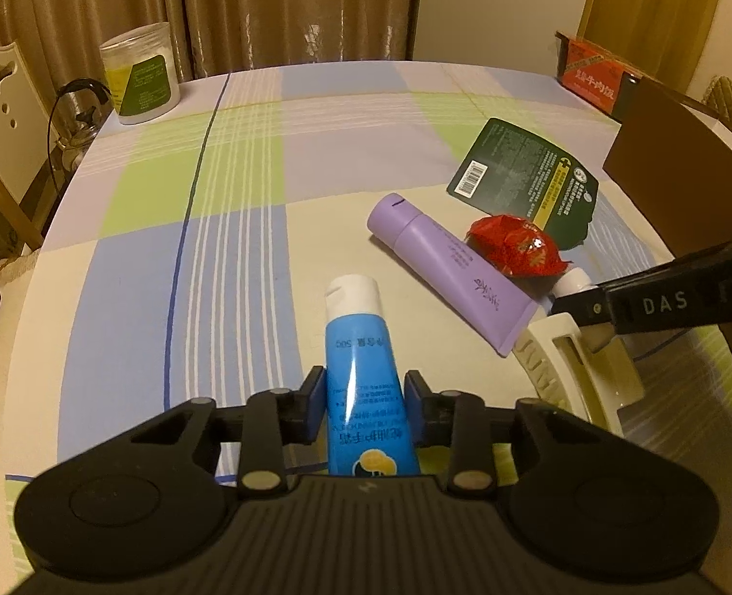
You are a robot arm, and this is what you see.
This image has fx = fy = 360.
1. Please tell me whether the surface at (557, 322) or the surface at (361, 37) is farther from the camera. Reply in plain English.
Comparing how far the surface at (557, 322) and the surface at (361, 37) are from the camera, the farther is the surface at (361, 37).
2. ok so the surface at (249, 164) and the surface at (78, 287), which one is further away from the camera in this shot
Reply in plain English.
Comparing the surface at (249, 164) with the surface at (78, 287), the object at greater depth is the surface at (249, 164).
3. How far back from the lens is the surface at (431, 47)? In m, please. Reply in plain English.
The distance from the camera to the surface at (431, 47) comes out to 1.028 metres.
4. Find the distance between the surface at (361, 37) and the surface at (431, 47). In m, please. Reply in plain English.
The surface at (431, 47) lies at a distance from the surface at (361, 37) of about 0.276 metres.
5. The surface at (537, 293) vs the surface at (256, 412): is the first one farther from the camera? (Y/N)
Y
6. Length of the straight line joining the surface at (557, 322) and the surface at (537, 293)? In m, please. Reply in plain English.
A string stretched from the surface at (557, 322) to the surface at (537, 293) would measure 0.046 metres.
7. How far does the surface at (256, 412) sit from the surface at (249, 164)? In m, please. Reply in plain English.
The surface at (249, 164) and the surface at (256, 412) are 0.238 metres apart.
